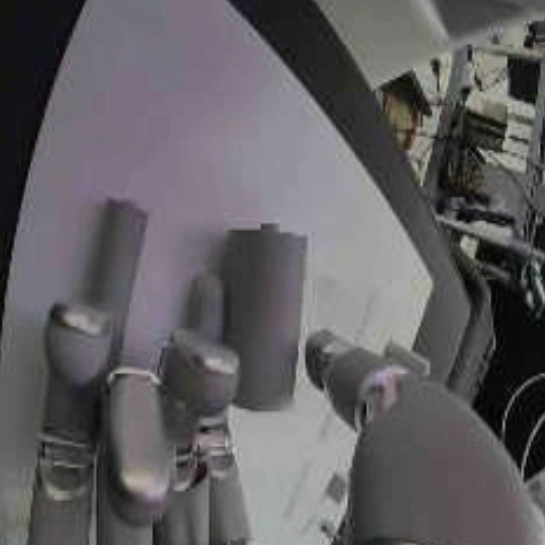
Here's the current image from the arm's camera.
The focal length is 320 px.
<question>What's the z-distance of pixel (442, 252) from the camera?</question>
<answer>Somewhere near 373 mm.</answer>
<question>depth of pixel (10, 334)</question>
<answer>I'd say 82 mm.</answer>
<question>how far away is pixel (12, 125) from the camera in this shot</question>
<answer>It's about 77 mm away.</answer>
